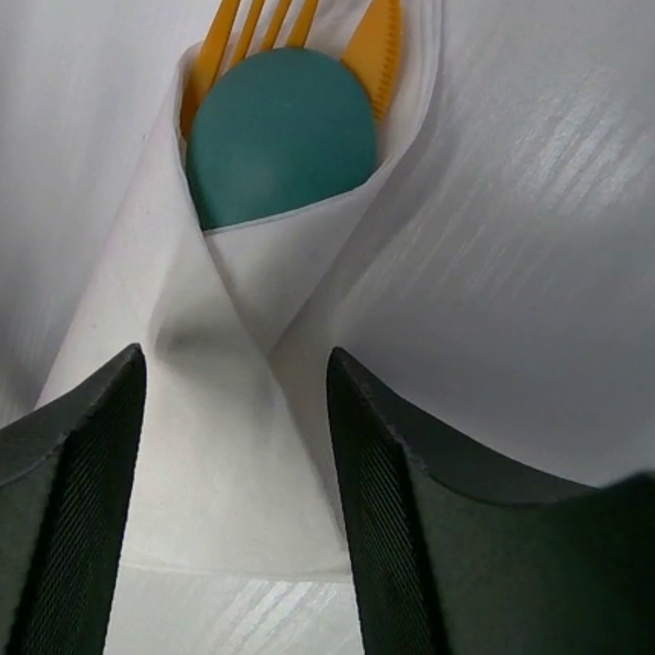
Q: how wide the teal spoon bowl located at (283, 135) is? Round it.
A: Roughly 4 centimetres.
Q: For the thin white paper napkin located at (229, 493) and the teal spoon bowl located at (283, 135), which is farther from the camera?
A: The thin white paper napkin.
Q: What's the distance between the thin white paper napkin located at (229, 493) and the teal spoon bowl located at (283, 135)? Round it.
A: Roughly 11 centimetres.
